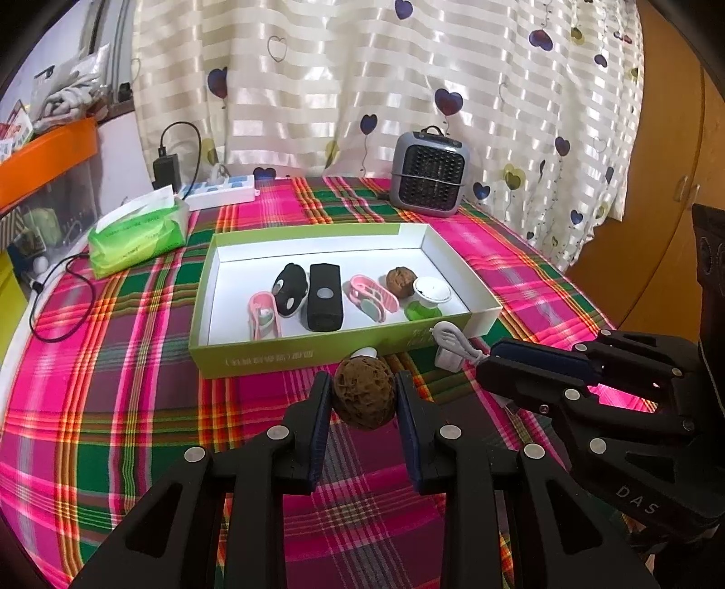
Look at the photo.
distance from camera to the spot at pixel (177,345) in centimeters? 18.7 cm
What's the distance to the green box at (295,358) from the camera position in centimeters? 17.9 cm
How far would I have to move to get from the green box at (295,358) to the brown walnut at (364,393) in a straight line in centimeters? 8.8 cm
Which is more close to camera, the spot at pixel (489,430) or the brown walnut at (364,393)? the brown walnut at (364,393)
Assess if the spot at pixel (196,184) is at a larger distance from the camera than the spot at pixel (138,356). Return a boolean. true
